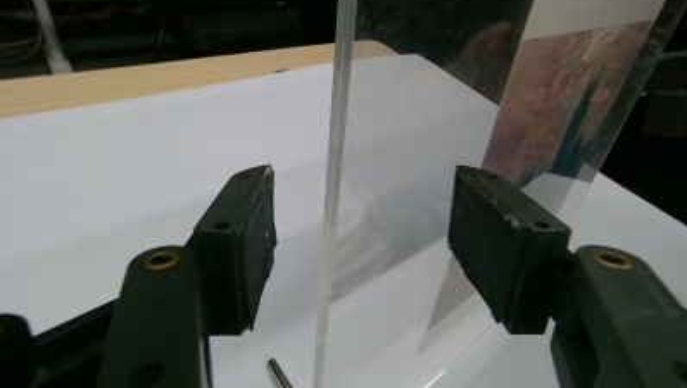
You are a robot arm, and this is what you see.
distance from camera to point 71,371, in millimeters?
61 millimeters
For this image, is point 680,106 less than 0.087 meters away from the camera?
no
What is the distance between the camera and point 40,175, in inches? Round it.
12 inches
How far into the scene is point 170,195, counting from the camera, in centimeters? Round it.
31 centimeters
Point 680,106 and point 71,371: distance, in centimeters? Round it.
27 centimeters
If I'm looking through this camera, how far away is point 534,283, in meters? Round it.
0.08 meters
